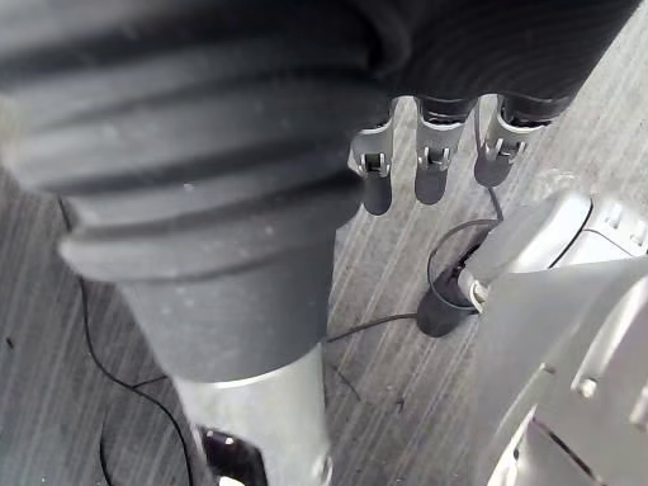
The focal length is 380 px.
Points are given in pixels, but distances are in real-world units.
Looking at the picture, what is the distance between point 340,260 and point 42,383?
67.3cm

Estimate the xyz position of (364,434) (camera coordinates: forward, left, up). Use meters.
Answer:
(0.648, -0.071, -0.338)

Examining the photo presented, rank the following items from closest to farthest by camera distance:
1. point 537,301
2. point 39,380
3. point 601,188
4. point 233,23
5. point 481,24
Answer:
point 233,23 < point 481,24 < point 537,301 < point 601,188 < point 39,380

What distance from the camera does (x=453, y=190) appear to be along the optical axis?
595 millimetres

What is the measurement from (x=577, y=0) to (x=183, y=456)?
0.87 metres

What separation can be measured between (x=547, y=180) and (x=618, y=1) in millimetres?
594

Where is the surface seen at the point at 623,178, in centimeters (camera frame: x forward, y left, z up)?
(55.6, -44.4, 9.6)

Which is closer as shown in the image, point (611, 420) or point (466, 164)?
point (611, 420)

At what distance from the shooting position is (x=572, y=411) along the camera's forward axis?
112 millimetres

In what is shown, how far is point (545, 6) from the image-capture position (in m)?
0.06

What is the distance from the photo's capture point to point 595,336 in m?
0.12

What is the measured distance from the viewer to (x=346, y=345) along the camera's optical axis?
646mm

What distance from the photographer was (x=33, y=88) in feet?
0.13

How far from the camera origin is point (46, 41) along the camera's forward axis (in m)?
0.04

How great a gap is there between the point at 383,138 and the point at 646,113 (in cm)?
59.8

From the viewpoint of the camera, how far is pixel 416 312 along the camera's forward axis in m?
0.62

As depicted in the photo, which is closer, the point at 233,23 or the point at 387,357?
the point at 233,23

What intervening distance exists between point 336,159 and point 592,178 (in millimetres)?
657

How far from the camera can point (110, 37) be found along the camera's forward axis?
38mm

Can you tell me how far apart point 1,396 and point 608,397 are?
1079mm

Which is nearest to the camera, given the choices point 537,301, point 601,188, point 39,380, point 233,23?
point 233,23

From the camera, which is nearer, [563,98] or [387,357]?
[563,98]

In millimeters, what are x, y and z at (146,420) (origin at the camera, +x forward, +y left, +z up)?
(749, 347, -349)
